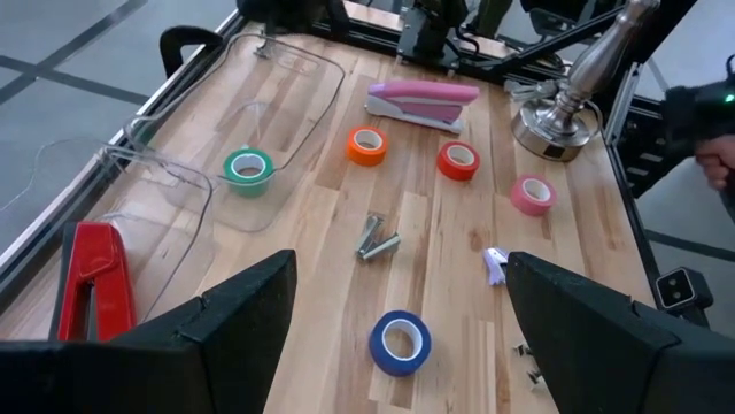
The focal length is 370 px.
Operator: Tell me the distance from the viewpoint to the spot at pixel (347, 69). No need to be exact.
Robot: 70 centimeters
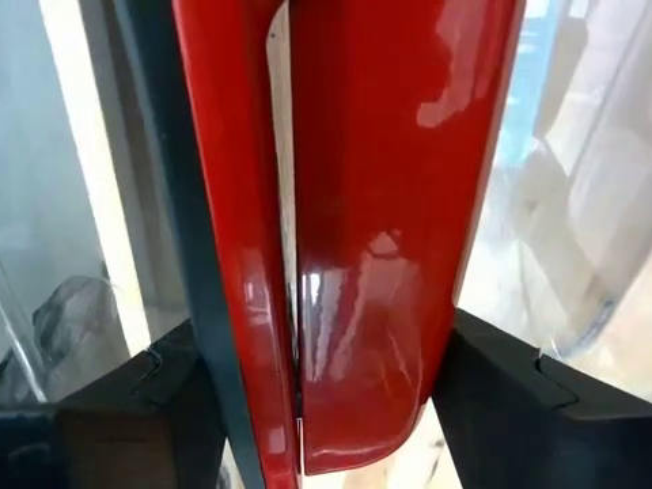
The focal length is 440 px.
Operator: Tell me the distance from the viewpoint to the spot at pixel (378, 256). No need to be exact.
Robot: 7 centimeters
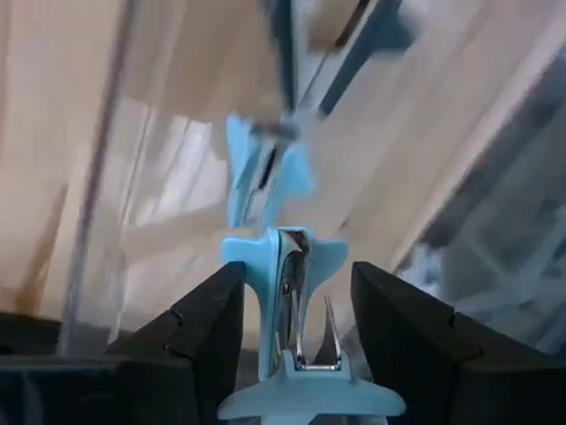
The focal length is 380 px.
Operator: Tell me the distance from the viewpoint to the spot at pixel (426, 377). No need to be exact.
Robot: 7 centimeters
